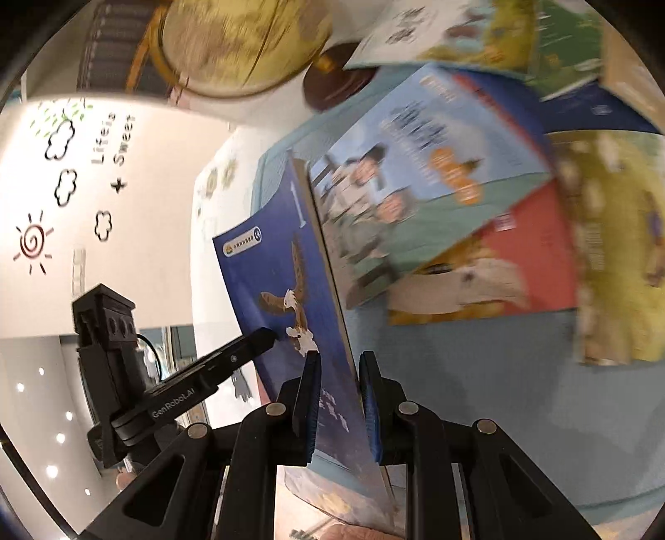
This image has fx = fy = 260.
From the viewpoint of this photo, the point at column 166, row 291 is 121.0 cm away.
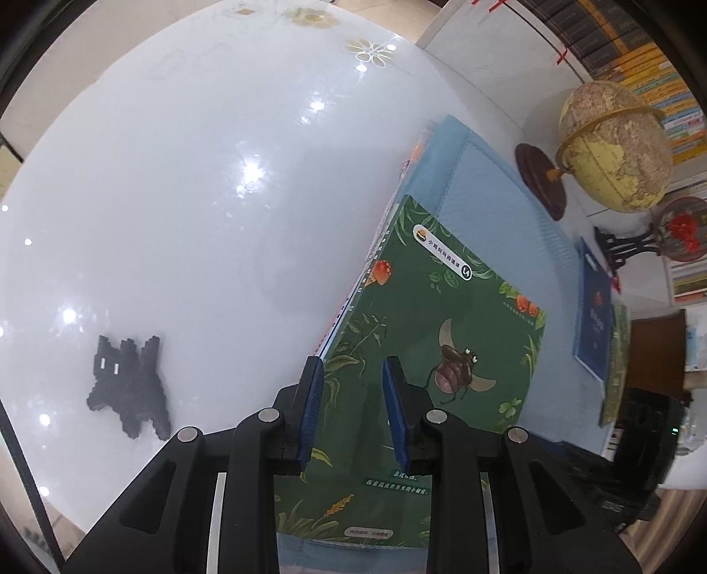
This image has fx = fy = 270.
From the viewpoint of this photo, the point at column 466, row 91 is 29.6 cm away.
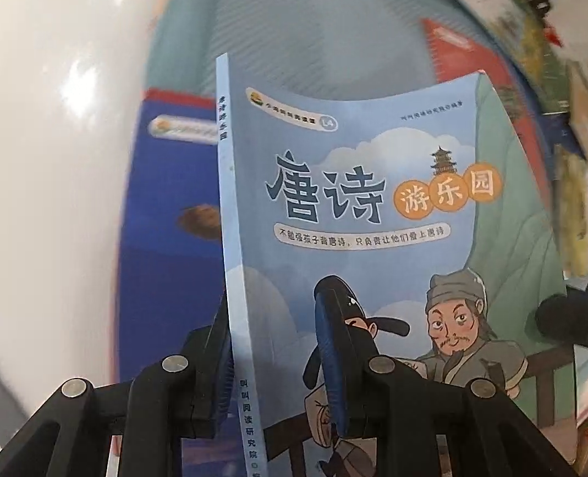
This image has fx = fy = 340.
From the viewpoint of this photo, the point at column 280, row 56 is 21.0 cm away.
